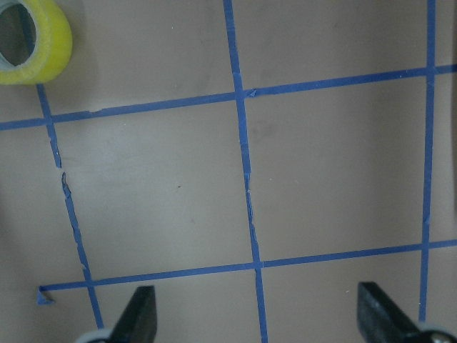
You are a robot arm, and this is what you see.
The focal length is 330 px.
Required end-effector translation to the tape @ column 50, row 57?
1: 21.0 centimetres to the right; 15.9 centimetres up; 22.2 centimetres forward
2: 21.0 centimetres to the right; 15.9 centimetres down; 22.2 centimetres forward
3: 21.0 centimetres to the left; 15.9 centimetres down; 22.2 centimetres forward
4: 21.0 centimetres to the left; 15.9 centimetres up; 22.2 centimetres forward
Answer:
4
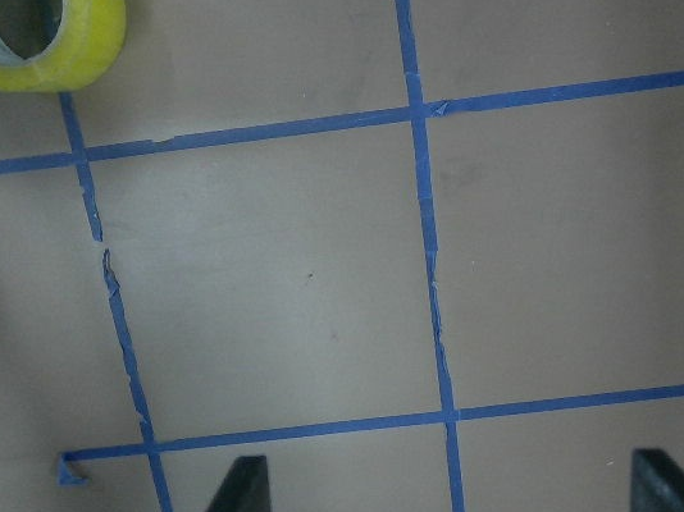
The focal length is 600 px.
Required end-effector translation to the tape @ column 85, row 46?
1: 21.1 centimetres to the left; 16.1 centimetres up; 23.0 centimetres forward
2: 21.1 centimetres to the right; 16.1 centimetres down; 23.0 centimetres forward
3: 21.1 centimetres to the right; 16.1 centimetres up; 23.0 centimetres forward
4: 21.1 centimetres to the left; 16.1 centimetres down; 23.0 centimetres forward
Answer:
1
